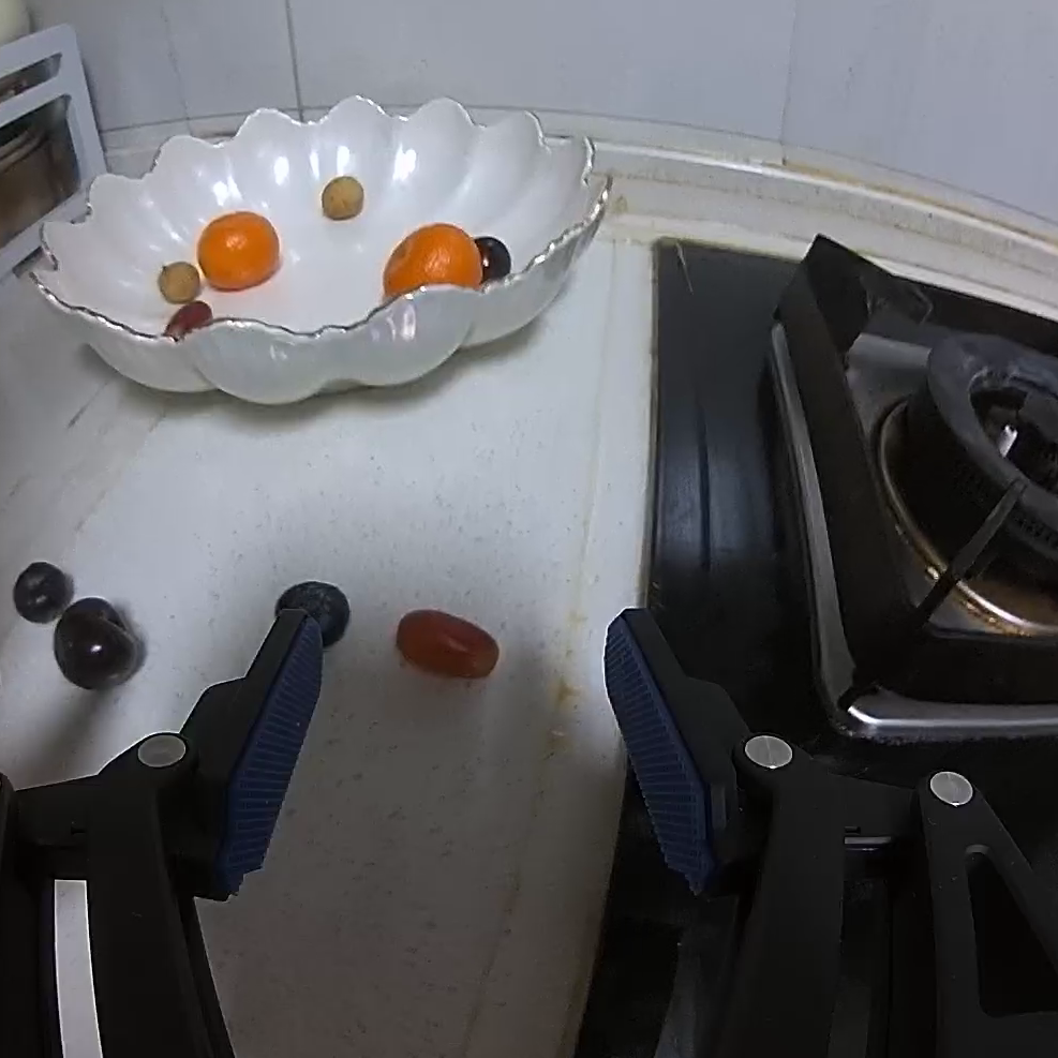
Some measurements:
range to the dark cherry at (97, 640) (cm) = 17
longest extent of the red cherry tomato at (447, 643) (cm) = 3
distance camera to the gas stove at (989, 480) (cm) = 16
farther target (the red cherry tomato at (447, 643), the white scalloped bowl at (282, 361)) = white scalloped bowl
